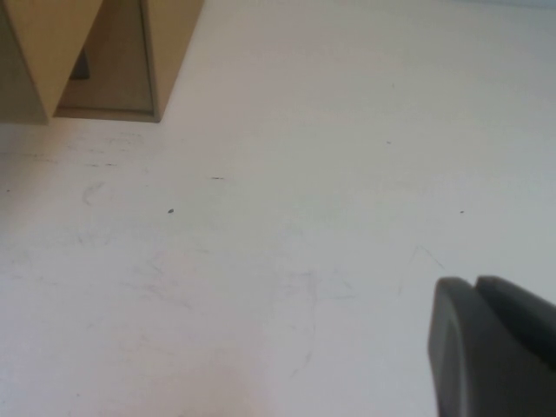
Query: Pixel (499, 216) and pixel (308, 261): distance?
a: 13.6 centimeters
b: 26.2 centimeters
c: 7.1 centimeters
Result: a
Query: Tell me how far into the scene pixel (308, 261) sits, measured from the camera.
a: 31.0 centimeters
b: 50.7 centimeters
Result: a
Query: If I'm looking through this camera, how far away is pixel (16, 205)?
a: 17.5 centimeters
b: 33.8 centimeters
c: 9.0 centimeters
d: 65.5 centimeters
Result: b
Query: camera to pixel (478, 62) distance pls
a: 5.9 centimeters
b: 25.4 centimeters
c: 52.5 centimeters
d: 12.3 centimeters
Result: c
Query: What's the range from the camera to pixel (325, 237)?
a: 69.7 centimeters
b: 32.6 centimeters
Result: b
